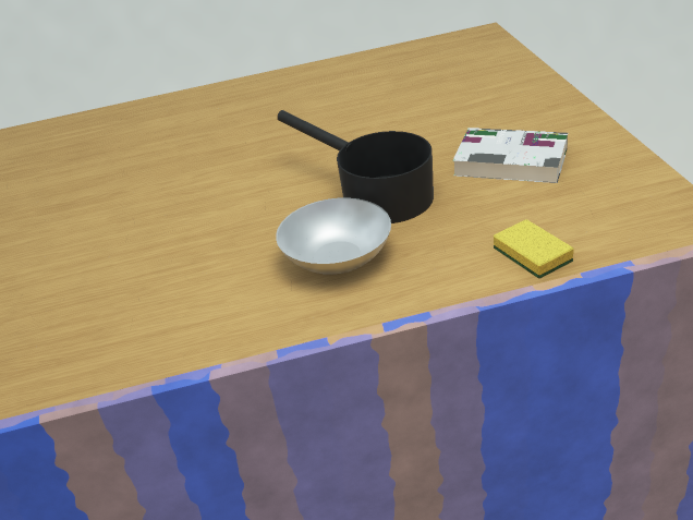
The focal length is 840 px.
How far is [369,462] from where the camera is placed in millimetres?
979

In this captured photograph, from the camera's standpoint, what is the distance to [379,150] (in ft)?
5.155

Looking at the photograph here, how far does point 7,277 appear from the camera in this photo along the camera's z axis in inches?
58.26

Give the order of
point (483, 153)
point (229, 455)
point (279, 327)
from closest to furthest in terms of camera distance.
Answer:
point (229, 455)
point (279, 327)
point (483, 153)

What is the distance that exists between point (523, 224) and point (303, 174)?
476mm

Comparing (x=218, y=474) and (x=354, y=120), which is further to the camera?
(x=354, y=120)

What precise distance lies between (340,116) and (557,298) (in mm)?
1029

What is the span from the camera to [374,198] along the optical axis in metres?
1.445

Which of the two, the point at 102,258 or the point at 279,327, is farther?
the point at 102,258

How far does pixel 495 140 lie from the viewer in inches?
63.07

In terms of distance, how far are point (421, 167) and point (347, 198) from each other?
13.8 cm

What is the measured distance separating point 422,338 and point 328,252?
54.8 centimetres

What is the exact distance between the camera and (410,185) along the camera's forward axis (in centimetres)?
143.7

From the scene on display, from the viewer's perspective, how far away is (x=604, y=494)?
3.697 ft

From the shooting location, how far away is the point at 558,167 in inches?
59.75

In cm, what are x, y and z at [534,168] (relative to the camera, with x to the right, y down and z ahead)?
(33.9, -16.5, 151.3)

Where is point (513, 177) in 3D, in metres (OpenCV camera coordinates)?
(0.307, -0.152, 1.538)
